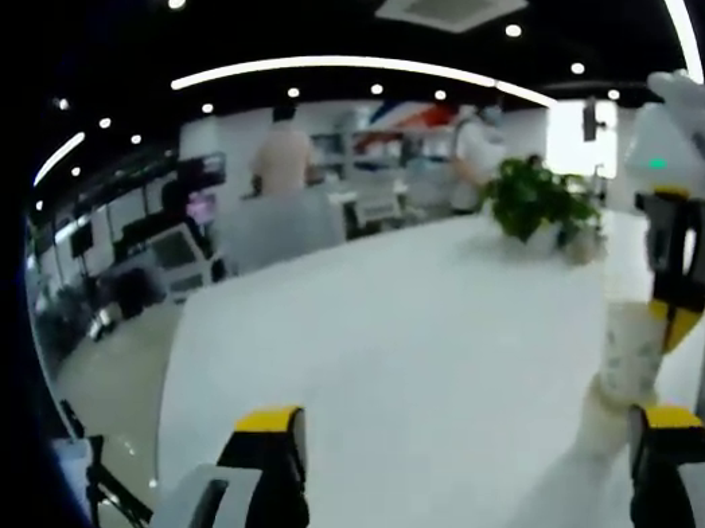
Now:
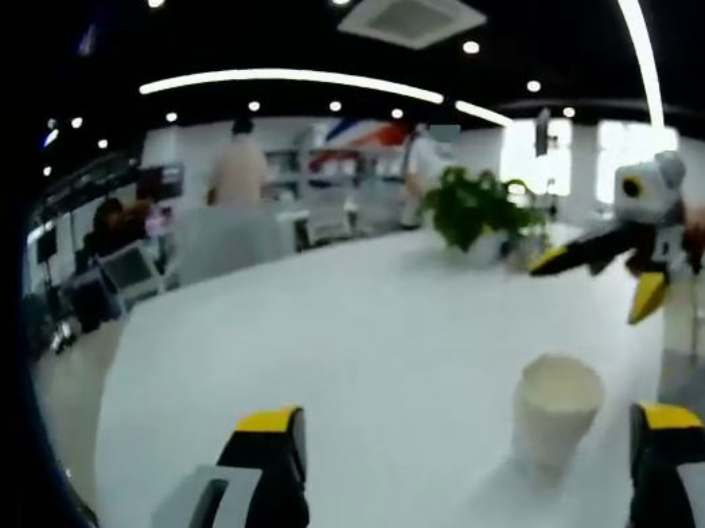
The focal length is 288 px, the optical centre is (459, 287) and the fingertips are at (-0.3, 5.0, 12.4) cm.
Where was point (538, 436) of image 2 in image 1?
[592, 430]
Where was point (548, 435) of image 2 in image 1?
[601, 429]
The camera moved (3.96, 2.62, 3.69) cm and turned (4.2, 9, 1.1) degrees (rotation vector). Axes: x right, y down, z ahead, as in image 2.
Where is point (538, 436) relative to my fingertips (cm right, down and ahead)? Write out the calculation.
Same point in image 1: (592, 430)
Lens distortion: too large to triangulate
Estimated depth ≈ 19.8 cm
Right of the camera ≈ 6.2 cm
Down from the camera ≈ 11.7 cm
Offset = (right, down, depth) − fingertips = (6.2, 11.7, 19.8) − (-0.3, 5.0, 12.4) = (6.5, 6.7, 7.4) cm
Between the fingers? no
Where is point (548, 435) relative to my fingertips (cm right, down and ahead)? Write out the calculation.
Same point in image 1: (601, 429)
Lens distortion: too large to triangulate
Estimated depth ≈ 19.3 cm
Right of the camera ≈ 6.8 cm
Down from the camera ≈ 11.4 cm
Offset = (right, down, depth) − fingertips = (6.8, 11.4, 19.3) − (-0.3, 5.0, 12.4) = (7.1, 6.4, 6.9) cm
Between the fingers? no
